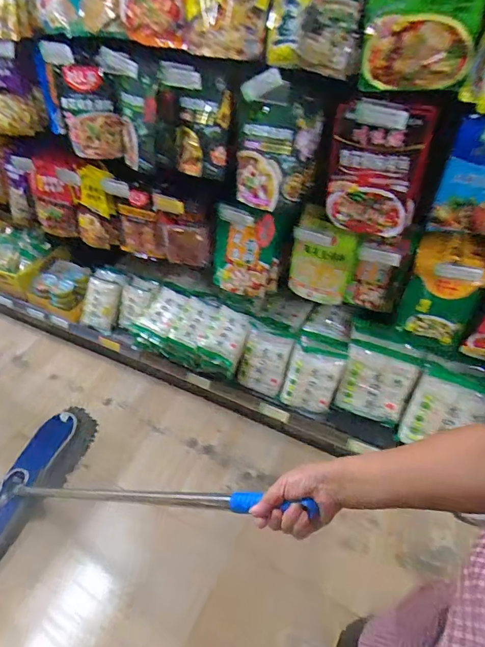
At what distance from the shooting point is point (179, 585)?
4.195ft

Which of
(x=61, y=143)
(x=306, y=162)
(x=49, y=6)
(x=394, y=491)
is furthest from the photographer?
(x=61, y=143)

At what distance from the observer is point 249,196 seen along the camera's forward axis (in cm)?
113.4

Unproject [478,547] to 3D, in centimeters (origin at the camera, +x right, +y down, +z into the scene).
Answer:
(15.9, 15.2, 27.7)

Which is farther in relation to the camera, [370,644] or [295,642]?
[295,642]

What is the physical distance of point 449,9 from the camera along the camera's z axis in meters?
0.749

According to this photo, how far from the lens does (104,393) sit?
176.0 centimetres

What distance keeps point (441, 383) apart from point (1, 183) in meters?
1.925

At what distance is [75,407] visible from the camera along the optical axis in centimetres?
170.7

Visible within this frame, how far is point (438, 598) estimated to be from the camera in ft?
1.714

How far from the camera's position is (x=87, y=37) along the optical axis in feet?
3.461

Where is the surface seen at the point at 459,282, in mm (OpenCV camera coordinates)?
(571, -107, 1078)

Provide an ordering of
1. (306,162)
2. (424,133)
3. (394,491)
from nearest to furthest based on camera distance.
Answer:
1. (394,491)
2. (424,133)
3. (306,162)

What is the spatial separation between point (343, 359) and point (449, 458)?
38.75 inches

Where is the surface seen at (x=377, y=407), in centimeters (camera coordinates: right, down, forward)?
(47.3, 29.6, 143.8)

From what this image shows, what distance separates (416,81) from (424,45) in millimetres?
61

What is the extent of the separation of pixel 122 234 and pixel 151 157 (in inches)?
16.74

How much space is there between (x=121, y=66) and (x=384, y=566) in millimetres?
1677

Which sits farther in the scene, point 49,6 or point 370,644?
point 49,6

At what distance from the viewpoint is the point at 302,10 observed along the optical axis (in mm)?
837

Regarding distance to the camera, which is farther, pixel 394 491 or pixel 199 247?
pixel 199 247

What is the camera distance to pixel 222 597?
1268mm

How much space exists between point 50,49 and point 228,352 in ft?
3.465
